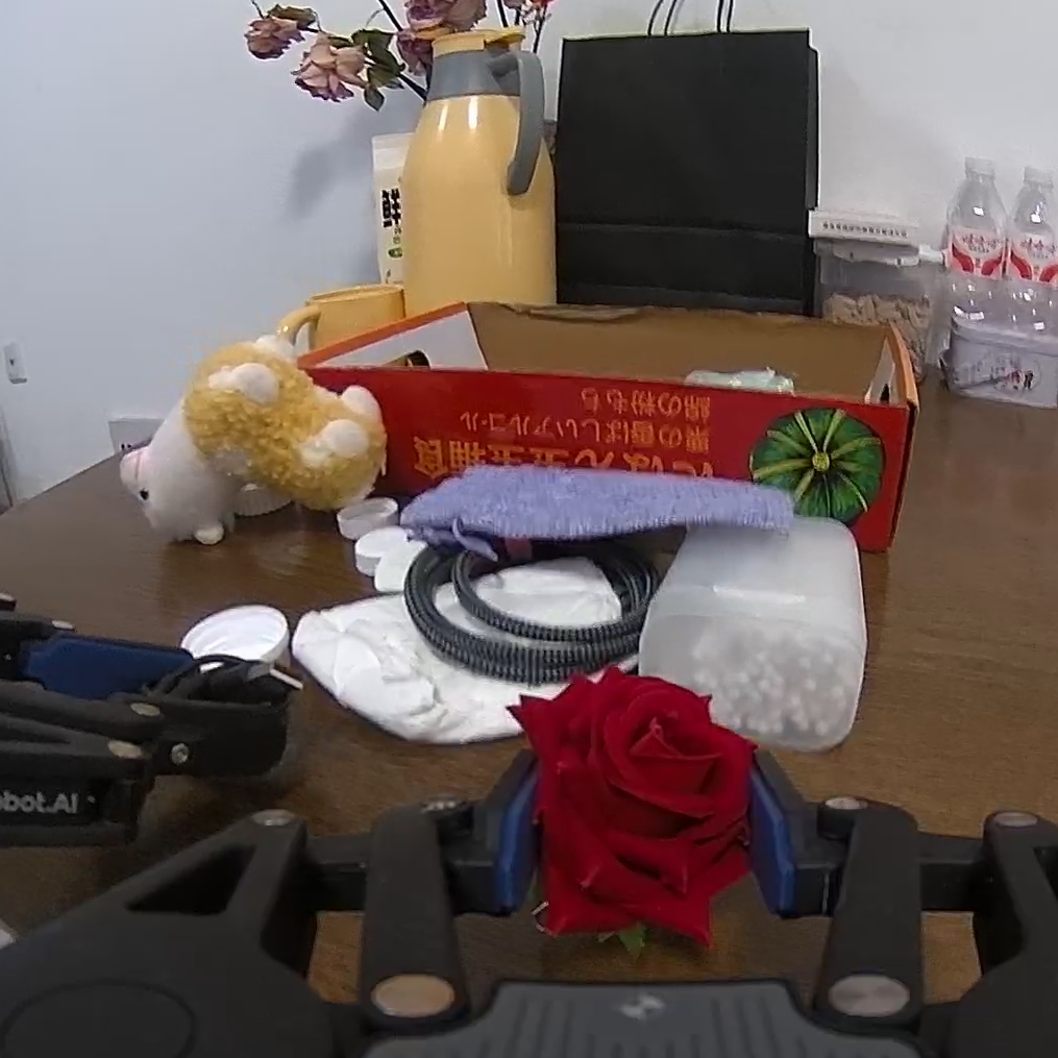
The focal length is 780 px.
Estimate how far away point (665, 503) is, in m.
0.267
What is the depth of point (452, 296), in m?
0.615
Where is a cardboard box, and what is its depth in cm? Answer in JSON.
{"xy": [500, 380], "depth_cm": 34.7}
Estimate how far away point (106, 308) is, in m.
1.074
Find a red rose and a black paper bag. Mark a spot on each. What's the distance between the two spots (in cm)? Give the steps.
Red rose: at (640, 777), depth ~ 12.6 cm
Black paper bag: at (686, 141), depth ~ 63.9 cm
Offset in the image plane ~ 44.8 cm
Depth offset = 63.9 - 12.6 = 51.3 cm
Distance = sqrt(offset in the image plane**2 + depth offset**2) = sqrt(44.8**2 + 51.3**2) = 68.1 cm
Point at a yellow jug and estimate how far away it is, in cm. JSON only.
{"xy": [477, 193], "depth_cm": 57.4}
